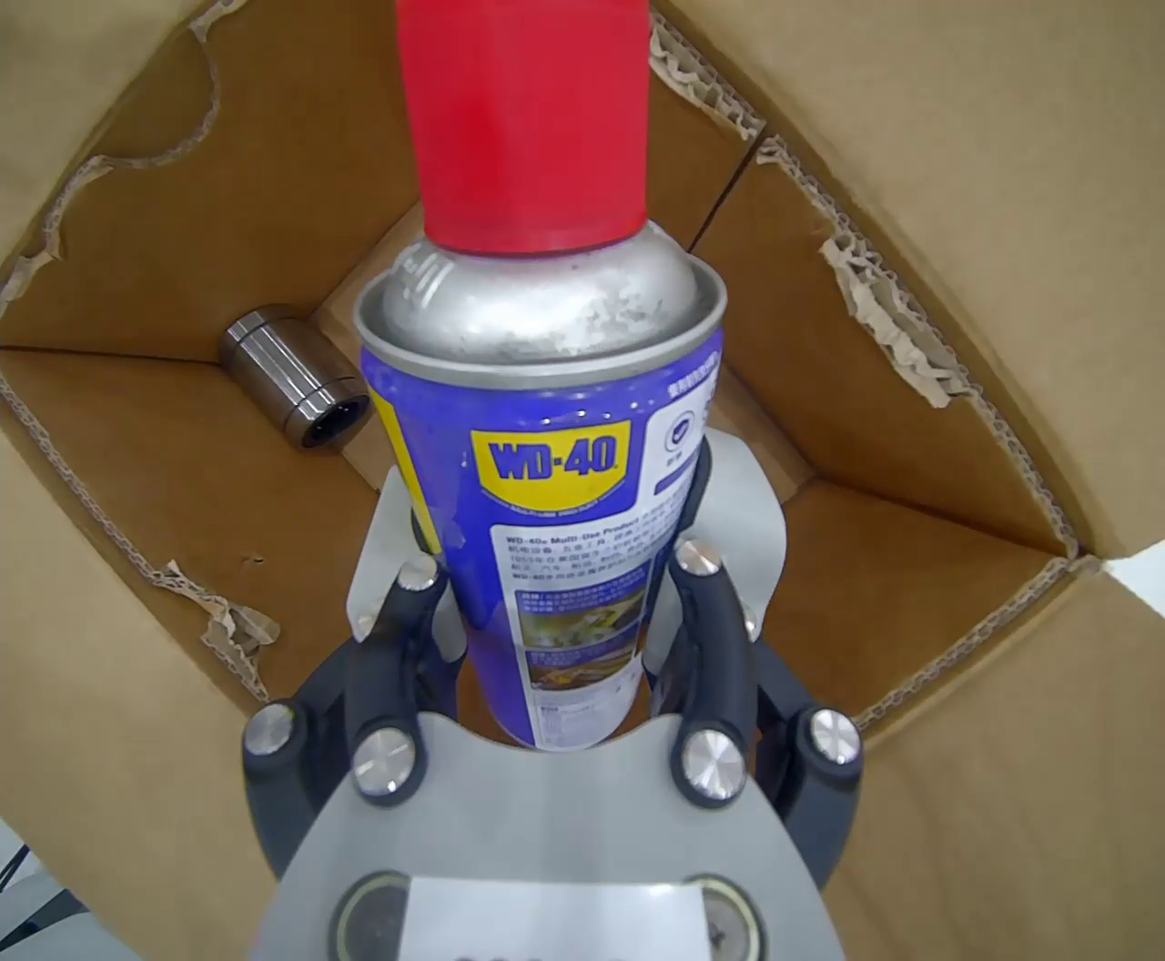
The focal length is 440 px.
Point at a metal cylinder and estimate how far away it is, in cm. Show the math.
Location: (291, 378)
Endpoints: (261, 408), (332, 344)
Size in pixels = √((332 − 261)² + (408 − 344)²) = 96 px
Real size ≈ 5.3 cm
Distance = focal length × real size ÷ size in pixels = 440 × 5.3 ÷ 96 = 24.3 cm
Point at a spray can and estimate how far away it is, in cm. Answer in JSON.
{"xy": [546, 438], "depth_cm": 6.0}
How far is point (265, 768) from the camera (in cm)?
6.3
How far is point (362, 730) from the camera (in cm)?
6.0
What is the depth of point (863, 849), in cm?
10.5
